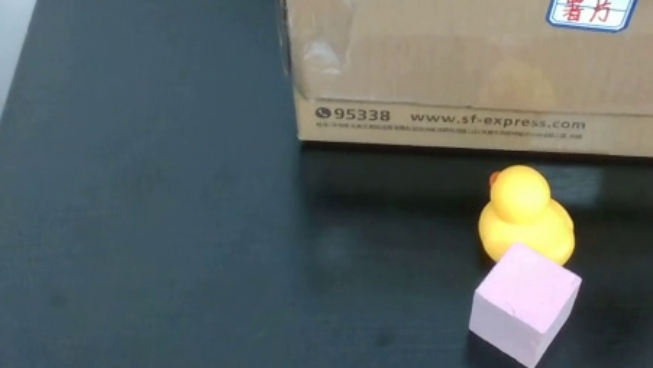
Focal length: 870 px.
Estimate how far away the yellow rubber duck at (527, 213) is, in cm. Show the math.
Actual span ~ 4.5 cm
Opposite edges: (482, 211), (570, 216)
Span in the image = sqrt((570 - 482)**2 + (216 - 211)**2) = 88 px
Distance from the camera = focal length * actual span / span in the image = 870 * 4.5 / 88 = 44.5 cm
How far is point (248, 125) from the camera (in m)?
0.51
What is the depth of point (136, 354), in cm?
41.1
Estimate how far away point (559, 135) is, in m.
0.49
